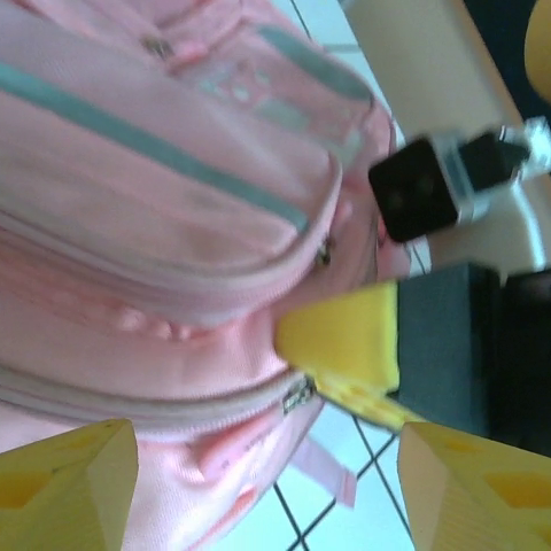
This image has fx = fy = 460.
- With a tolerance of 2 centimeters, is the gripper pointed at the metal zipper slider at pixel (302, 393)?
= no
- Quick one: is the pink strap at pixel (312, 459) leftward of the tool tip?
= no
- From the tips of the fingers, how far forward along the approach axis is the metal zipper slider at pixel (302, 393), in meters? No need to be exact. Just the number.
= 0.05
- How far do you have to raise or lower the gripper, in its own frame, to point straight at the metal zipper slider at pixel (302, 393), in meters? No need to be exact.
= down: 0.03
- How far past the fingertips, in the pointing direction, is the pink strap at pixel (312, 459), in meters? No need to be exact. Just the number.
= 0.19
